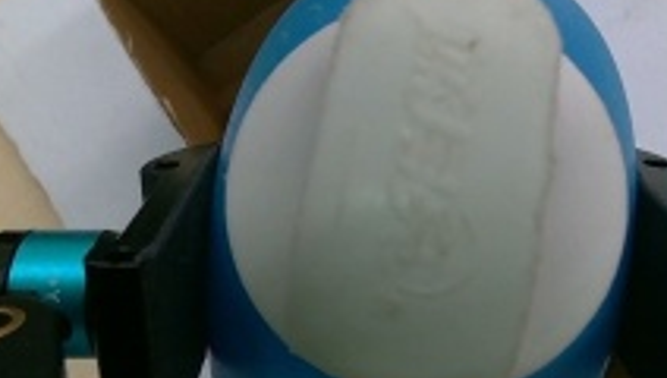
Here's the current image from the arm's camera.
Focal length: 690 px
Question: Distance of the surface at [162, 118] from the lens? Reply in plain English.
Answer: Around 41.0 centimetres.

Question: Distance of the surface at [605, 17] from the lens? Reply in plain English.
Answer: Around 38.8 centimetres.

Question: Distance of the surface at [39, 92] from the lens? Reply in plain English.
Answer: Around 42.0 centimetres.

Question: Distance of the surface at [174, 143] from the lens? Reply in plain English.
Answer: Around 40.8 centimetres.

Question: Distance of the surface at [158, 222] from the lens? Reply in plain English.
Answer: Around 8.3 centimetres.

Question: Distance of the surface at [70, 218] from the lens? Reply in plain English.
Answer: Around 41.3 centimetres.

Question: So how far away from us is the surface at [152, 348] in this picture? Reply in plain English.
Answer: About 7.8 centimetres.

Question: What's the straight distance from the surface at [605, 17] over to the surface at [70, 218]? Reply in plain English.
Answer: About 33.6 centimetres apart.

